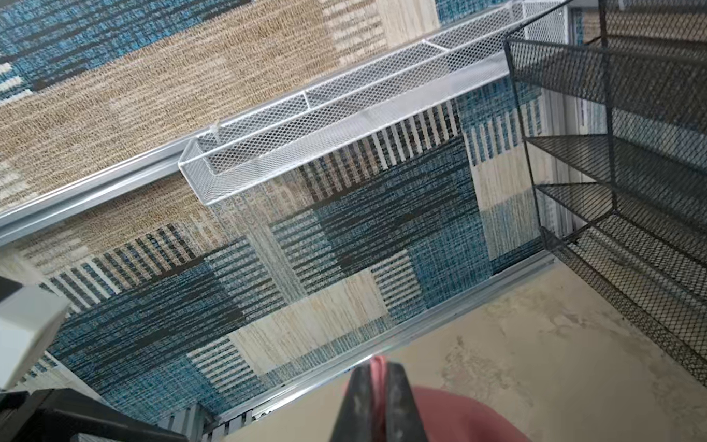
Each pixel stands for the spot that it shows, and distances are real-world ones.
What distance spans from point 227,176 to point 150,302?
27.5 cm

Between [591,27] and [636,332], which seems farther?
[636,332]

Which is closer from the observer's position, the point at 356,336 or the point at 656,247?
the point at 656,247

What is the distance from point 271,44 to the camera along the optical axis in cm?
41.3

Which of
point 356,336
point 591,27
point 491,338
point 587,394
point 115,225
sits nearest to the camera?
point 591,27

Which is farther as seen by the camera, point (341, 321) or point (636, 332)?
point (341, 321)

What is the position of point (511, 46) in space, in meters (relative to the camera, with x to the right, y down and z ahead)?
(0.164, -0.170, 0.339)

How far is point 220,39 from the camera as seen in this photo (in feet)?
1.315

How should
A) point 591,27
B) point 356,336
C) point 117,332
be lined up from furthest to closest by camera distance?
point 356,336 > point 117,332 > point 591,27

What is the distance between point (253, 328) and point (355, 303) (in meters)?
0.173

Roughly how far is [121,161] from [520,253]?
65.2 cm

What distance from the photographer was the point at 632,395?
1.321 feet

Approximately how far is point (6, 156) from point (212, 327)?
1.086 feet

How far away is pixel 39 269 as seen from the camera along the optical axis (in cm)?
49.1

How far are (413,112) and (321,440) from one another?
43.5 centimetres

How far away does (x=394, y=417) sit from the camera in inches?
3.02

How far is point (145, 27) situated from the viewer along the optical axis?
38.3cm

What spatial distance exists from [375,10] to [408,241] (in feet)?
1.098

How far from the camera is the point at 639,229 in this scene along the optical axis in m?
0.456

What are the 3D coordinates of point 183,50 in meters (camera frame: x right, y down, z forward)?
(-0.193, -0.184, 0.399)

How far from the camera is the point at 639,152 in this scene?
41.4 centimetres

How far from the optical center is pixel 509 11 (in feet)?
1.343

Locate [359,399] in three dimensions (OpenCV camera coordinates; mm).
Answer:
(2, 37, 82)
